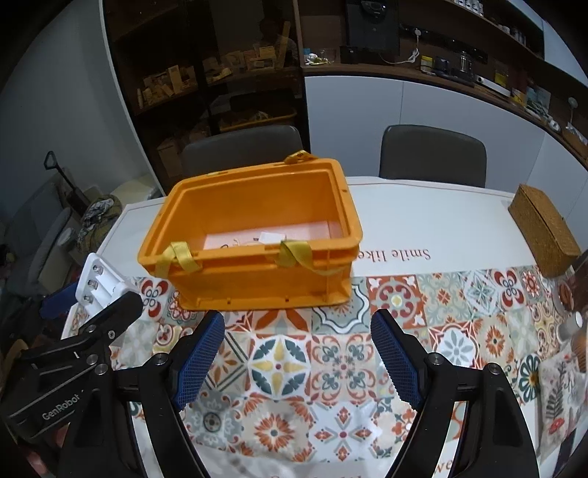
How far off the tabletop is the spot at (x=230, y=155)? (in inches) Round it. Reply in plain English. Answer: It's 2 inches up.
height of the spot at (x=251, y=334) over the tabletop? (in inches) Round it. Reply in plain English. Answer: It's 0 inches up.
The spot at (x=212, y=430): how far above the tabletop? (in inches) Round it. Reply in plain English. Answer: It's 0 inches up.
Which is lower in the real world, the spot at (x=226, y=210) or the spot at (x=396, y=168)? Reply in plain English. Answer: It's the spot at (x=396, y=168).
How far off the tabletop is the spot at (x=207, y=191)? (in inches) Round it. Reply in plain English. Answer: Its height is 5 inches.
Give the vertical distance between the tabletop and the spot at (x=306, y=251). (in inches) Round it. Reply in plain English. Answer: Its height is 6 inches.
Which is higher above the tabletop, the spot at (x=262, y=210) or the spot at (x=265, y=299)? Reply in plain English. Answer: The spot at (x=262, y=210) is higher.
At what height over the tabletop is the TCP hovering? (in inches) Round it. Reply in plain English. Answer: The drop is 8 inches.
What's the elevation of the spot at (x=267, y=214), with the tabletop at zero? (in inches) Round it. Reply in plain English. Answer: It's 2 inches up.
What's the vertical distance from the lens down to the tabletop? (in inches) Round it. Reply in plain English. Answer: It's 13 inches up.
